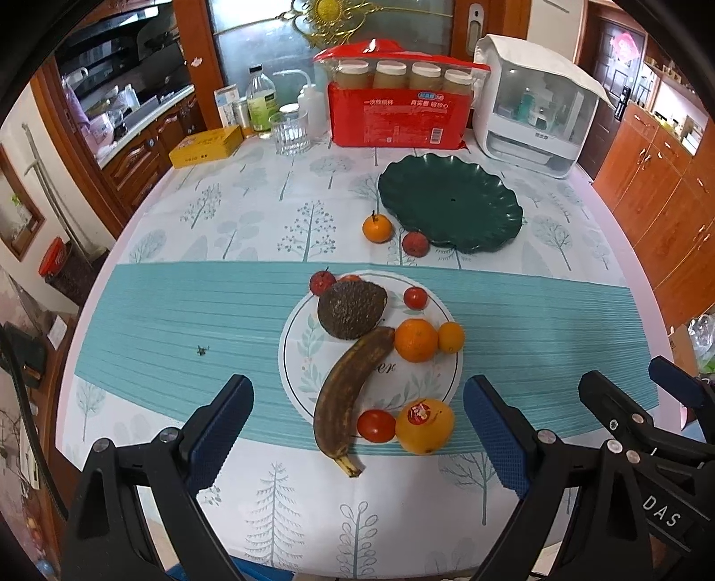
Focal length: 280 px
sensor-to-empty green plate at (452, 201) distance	41 cm
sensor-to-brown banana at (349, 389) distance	25 cm
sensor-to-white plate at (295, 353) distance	30 cm
